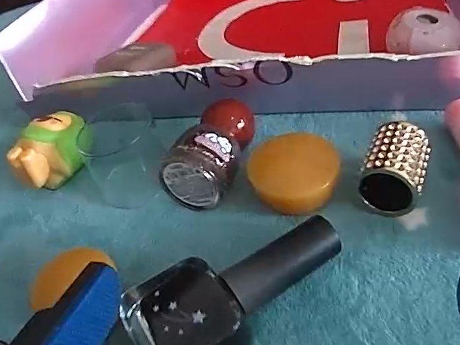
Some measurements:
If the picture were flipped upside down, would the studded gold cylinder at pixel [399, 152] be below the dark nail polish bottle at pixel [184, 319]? yes
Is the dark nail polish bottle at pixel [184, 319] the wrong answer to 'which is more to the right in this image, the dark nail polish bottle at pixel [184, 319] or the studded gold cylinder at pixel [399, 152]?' yes
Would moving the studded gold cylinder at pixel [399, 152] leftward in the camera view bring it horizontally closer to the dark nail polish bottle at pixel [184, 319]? yes
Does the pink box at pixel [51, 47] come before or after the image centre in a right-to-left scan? after
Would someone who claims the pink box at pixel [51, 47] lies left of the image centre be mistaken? no
